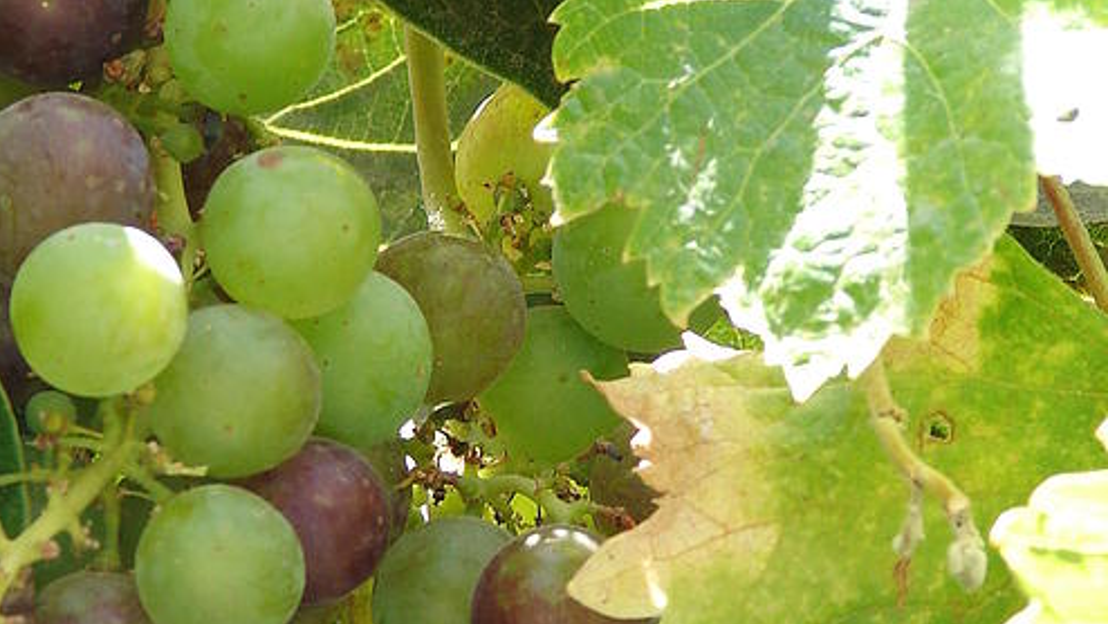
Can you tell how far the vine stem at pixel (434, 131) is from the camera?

12.2 in

